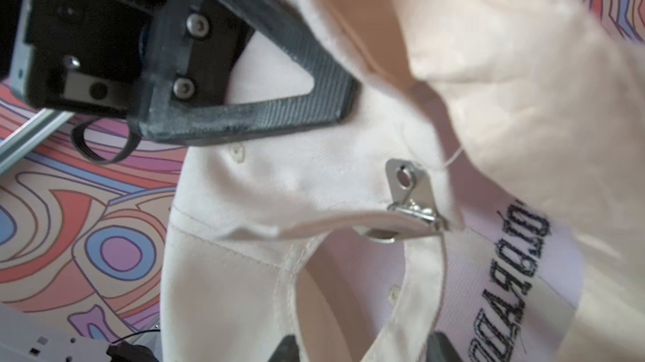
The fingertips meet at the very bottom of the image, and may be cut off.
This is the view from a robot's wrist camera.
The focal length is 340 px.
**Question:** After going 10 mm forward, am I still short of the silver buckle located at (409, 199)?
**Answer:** Yes

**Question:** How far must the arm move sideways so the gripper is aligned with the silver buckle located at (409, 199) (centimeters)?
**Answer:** About 1.2 cm to the right, I think.

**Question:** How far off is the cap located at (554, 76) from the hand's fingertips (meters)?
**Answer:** About 0.080 m from the cap located at (554, 76).

